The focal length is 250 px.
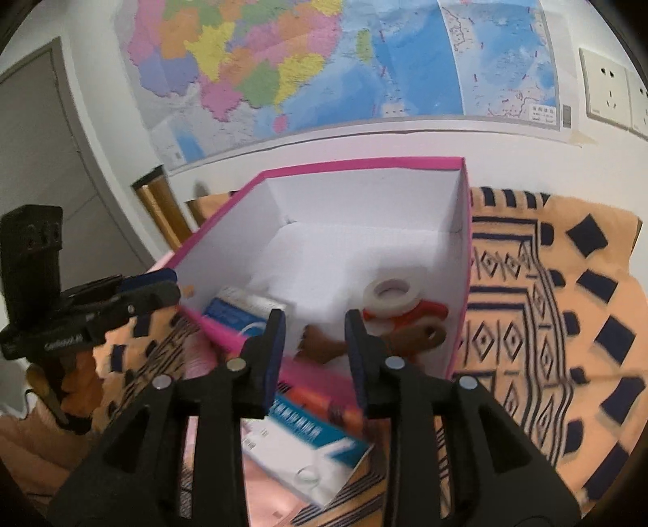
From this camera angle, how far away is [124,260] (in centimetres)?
113.8

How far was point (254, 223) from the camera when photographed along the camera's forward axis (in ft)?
1.213

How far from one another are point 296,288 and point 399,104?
0.266 metres

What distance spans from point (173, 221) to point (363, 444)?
1.702ft

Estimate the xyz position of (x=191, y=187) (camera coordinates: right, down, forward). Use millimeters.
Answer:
(-349, -191, 632)

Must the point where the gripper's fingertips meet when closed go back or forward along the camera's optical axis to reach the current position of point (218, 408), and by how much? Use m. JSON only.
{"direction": "back", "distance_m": 0.074}

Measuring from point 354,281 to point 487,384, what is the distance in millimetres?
185

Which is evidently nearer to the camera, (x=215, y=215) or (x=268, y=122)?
(x=215, y=215)

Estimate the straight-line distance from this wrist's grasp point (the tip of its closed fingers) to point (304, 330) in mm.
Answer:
132

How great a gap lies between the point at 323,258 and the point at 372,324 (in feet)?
0.415

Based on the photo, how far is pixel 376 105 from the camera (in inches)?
10.69

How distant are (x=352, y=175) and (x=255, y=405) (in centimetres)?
28.6

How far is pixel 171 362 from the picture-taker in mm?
272

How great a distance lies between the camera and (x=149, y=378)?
25.5 centimetres

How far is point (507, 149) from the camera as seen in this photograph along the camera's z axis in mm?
213

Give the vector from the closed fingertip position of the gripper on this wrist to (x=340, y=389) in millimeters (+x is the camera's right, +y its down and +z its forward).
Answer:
(13, 37, -7)

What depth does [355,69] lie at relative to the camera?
24.7 cm

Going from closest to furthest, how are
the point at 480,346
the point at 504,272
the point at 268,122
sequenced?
the point at 480,346, the point at 504,272, the point at 268,122

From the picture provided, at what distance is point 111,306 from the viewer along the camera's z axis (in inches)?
4.60

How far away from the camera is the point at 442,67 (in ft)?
0.636

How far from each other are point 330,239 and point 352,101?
0.649 feet

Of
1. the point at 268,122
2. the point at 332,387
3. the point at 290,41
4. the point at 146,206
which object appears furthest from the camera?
the point at 146,206

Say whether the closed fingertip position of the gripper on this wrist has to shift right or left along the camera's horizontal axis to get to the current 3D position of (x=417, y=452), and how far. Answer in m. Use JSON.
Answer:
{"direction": "right", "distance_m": 0.023}

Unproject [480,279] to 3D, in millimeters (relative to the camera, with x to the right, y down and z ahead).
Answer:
(182, 27, 229)

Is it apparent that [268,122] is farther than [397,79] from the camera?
Yes

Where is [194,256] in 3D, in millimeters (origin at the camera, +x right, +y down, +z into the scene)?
(-150, 3, 288)
